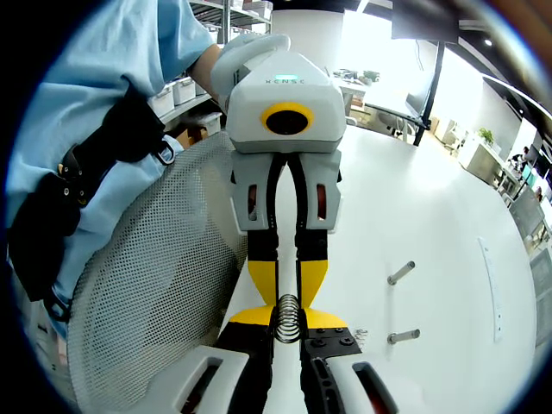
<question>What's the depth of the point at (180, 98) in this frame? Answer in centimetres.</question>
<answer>About 107.7 cm</answer>
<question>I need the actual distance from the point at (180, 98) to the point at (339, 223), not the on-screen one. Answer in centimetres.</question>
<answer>About 157.7 cm</answer>
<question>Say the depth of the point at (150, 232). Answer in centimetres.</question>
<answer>About 17.6 cm</answer>
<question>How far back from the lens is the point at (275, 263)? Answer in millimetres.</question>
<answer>About 128 mm</answer>
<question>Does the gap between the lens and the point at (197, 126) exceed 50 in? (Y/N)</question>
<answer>Y</answer>
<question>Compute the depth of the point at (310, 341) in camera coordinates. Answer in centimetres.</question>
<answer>About 7.2 cm</answer>
